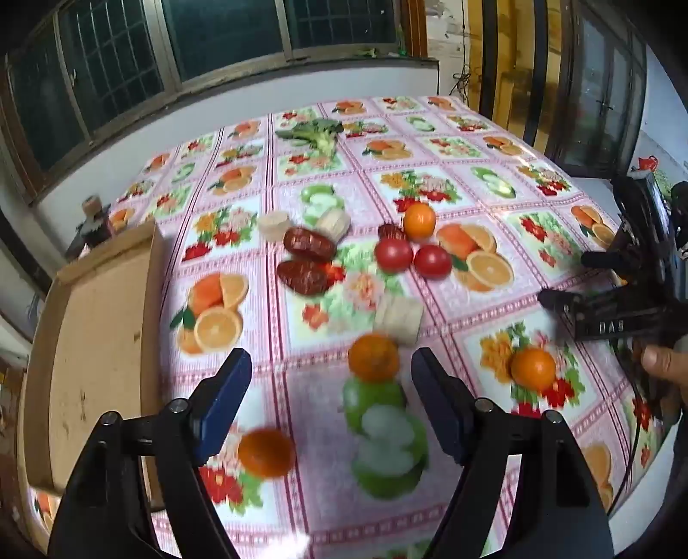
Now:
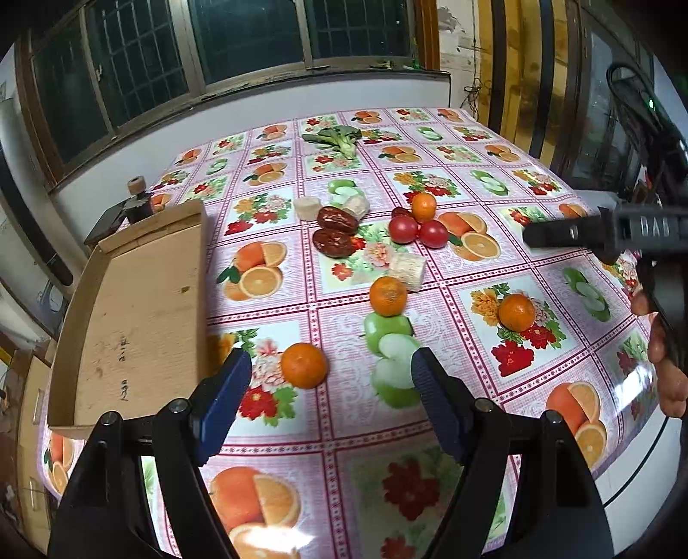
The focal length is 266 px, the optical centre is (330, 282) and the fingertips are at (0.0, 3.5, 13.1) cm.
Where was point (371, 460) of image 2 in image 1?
[352, 554]
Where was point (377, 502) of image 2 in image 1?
out of view
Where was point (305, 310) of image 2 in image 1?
[269, 372]
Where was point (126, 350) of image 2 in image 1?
[85, 407]
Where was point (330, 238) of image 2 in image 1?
[298, 273]
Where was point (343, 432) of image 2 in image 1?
[319, 526]
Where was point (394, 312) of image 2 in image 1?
[381, 379]
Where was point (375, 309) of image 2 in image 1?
[357, 374]
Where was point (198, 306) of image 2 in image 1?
[145, 363]
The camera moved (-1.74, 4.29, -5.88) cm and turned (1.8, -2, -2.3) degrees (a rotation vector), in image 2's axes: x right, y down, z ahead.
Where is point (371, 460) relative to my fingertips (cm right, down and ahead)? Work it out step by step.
In image 1: (352, 554)
Lens distortion: too large to triangulate
Depth by eye ~ 14.2 cm
Right of the camera ~ 2.6 cm
Down from the camera ~ 11.6 cm
From the fingertips = (right, down, depth) - fingertips = (2.6, 11.6, 14.2) - (0.0, 3.5, 13.1) = (2.6, 8.1, 1.1) cm
Would the fingertips close on that exact spot? no
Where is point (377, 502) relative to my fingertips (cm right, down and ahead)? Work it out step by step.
In image 1: out of view, so can't triangulate
Depth by eye ~ 11.9 cm
Right of the camera ~ 2.9 cm
Down from the camera ~ 13.6 cm
From the fingertips = (right, down, depth) - fingertips = (2.9, 13.6, 11.9) - (0.0, 3.5, 13.1) = (2.9, 10.1, -1.2) cm
Would the fingertips close on that exact spot? no
